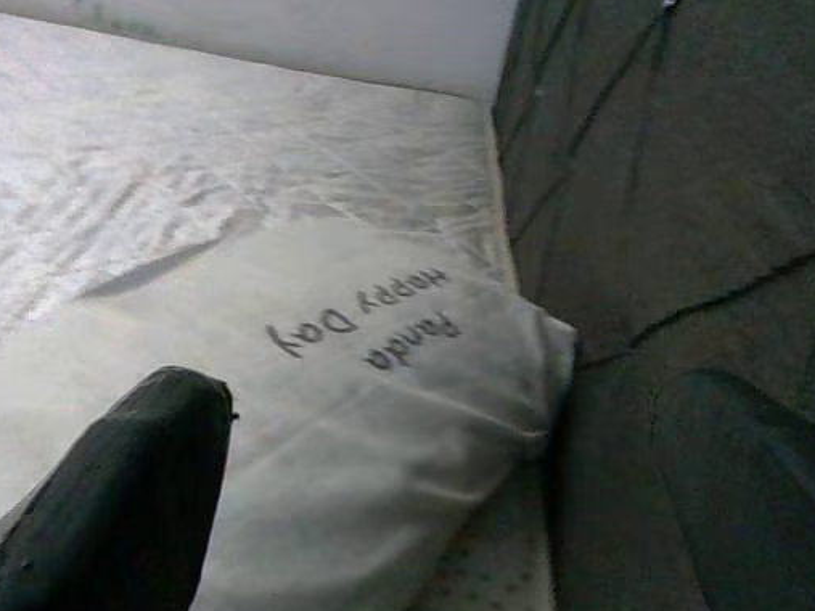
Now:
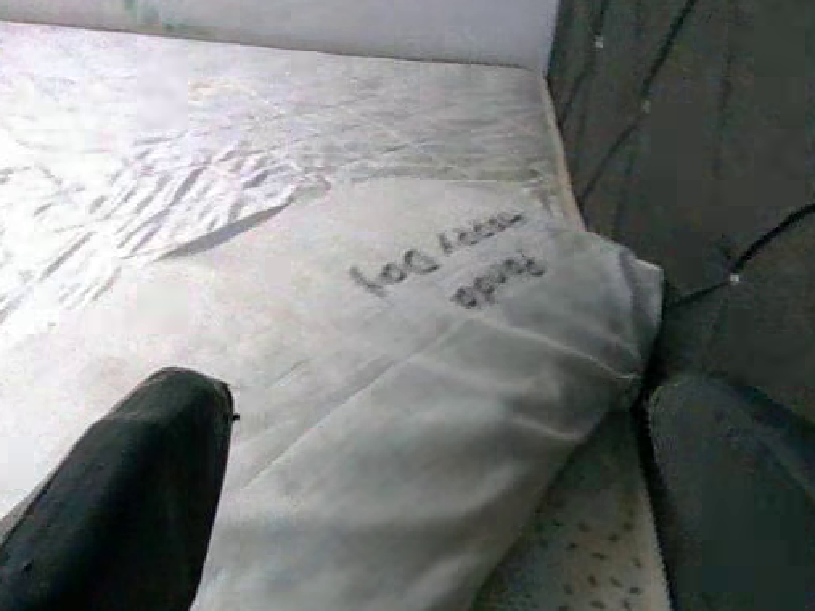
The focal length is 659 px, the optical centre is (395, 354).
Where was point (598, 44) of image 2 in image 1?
[538, 92]
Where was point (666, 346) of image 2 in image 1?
[574, 405]
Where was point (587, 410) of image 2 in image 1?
[490, 470]
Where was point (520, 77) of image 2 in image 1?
[467, 109]
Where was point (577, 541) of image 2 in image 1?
[478, 590]
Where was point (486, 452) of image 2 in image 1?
[386, 517]
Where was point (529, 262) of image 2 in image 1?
[446, 323]
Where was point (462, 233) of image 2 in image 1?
[383, 292]
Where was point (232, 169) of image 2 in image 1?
[171, 185]
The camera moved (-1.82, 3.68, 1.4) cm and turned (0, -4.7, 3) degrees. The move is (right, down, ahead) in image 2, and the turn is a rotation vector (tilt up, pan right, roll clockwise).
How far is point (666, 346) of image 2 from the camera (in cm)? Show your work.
Match in image 1: (574, 405)
Lens distortion: small
With the camera's turn undone = (574, 405) rotated by (0, 4.7, -3) degrees = (636, 395)
Shift in y = 395 − 346 = 49 px
Pixels from centre = 395 − 354 = 41 px
Depth = (focal length × move down − pixels from centre × move ahead) / shift = (659 × 3.68 − 41 × 1.4) / 49 = (2425.12 − 57.4) / 49 = 2367.72 / 49 = 48.3 cm
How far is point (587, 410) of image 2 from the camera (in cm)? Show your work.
Match in image 1: (490, 470)
Lens distortion: small
With the camera's turn undone = (490, 470) rotated by (0, 4.7, -3) degrees = (552, 465)
Shift in y = 465 − 410 = 55 px
Pixels from centre = 465 − 354 = 111 px
Depth = (focal length × move down − pixels from centre × move ahead) / shift = (659 × 3.68 − 111 × 1.4) / 55 = (2425.12 − 155.4) / 55 = 2269.72 / 55 = 41.3 cm
